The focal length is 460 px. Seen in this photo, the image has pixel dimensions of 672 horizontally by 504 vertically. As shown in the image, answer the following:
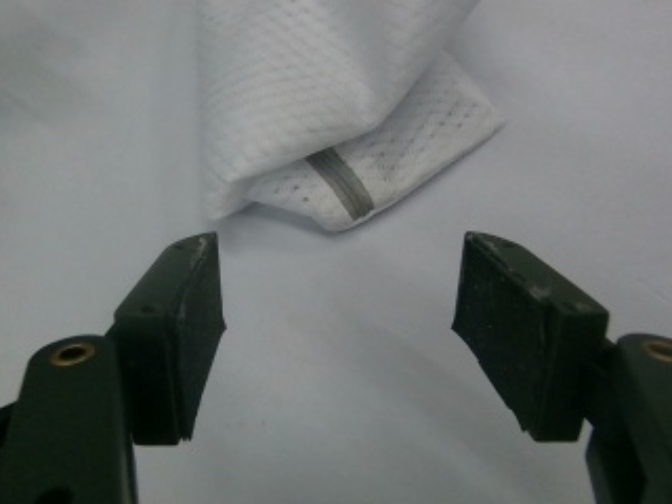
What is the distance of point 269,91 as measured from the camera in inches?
6.85

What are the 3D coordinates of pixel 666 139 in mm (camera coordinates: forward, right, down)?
(177, 124, -42)

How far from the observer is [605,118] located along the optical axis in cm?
18.6

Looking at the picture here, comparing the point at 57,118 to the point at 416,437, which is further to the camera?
the point at 57,118

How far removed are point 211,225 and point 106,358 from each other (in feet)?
0.43

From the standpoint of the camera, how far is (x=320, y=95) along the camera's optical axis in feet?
0.56

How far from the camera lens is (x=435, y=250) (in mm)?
169

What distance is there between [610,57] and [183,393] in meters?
0.22

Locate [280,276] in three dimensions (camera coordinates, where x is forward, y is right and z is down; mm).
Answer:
(175, -22, 9)

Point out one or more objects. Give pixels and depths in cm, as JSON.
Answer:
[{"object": "cloth", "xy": [330, 106], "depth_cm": 17.1}]

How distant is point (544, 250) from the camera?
0.533 ft

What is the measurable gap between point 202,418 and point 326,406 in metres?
0.04

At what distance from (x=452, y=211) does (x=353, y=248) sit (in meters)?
0.04

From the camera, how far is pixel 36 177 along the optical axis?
0.23 metres

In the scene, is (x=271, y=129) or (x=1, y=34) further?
(x=1, y=34)

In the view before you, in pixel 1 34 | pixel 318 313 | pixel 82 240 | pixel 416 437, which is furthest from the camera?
pixel 1 34

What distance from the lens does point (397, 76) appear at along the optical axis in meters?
0.17

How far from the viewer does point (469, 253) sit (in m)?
0.10
